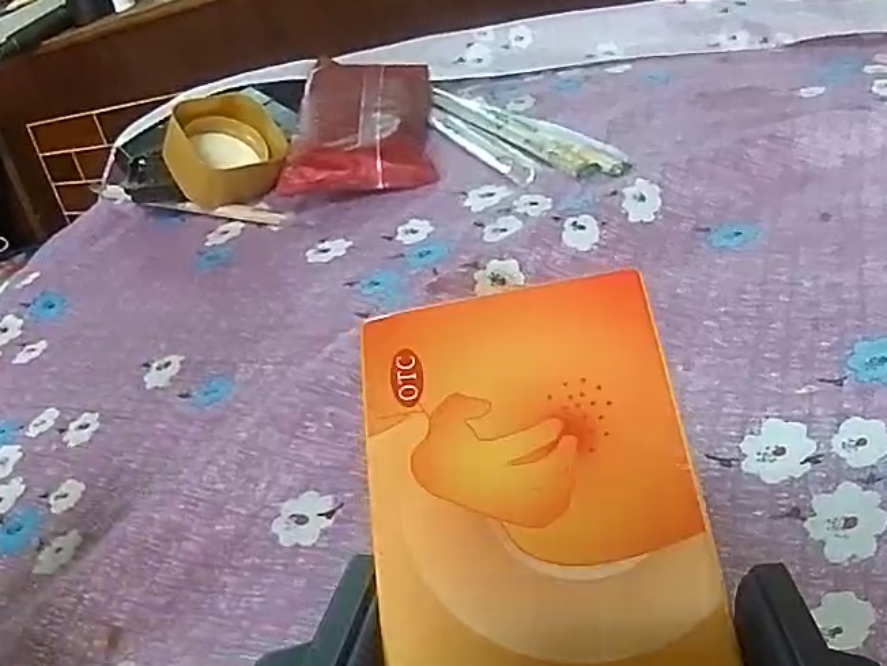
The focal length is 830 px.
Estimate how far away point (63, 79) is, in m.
0.940
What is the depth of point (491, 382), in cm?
12.3
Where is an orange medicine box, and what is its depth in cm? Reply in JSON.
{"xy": [566, 579], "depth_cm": 10.6}
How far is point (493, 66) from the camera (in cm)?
57.5
